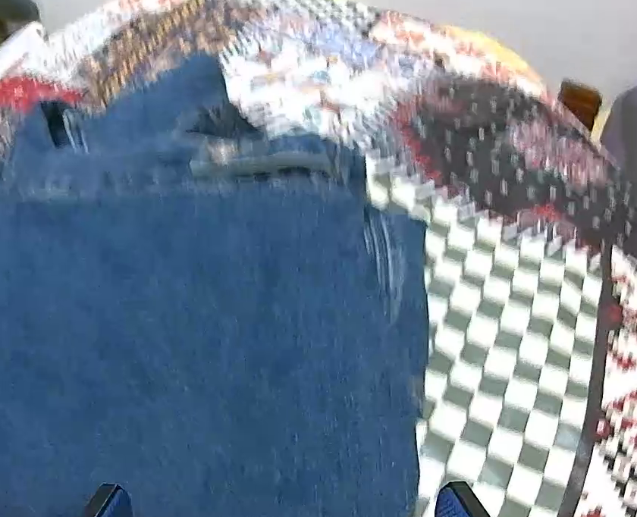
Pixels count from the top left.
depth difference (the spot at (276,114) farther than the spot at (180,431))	16 cm.
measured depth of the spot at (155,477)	16 cm.
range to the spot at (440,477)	18 cm.
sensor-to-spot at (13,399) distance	18 cm.
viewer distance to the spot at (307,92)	35 cm.
